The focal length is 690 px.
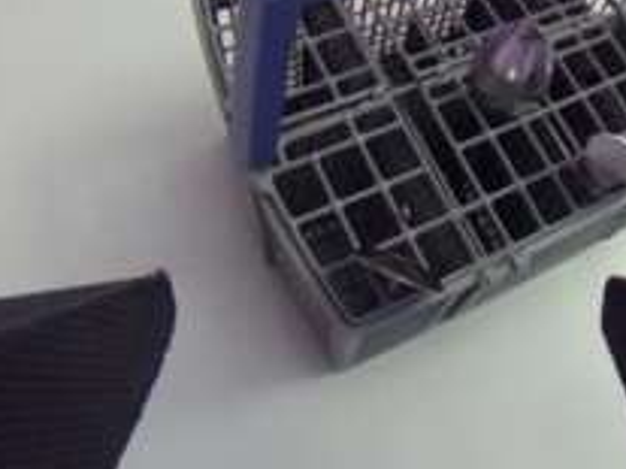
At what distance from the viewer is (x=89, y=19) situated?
39.4 centimetres

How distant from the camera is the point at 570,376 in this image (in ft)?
1.07

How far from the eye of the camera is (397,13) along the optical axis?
269 mm

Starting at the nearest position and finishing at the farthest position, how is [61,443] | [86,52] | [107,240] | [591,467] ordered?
[61,443] < [591,467] < [107,240] < [86,52]

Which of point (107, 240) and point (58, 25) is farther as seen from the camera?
point (58, 25)

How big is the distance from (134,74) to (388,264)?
23.2cm

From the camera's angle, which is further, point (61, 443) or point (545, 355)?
point (545, 355)

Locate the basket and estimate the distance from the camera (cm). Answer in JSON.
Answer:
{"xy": [479, 128], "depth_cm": 24.0}

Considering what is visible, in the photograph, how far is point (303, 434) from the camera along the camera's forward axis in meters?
0.32

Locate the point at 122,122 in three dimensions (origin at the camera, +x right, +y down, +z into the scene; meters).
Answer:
(-0.108, -0.060, 0.371)

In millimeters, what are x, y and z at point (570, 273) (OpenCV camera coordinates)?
(135, 24, 345)

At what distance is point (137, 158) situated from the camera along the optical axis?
36.5 cm

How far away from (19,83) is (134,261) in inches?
5.36

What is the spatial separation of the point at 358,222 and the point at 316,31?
7.9 centimetres

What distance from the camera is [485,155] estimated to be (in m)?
0.24

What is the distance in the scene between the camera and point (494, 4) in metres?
0.27

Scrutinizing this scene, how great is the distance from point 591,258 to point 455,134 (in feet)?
0.48

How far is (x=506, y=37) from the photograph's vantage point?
0.725ft
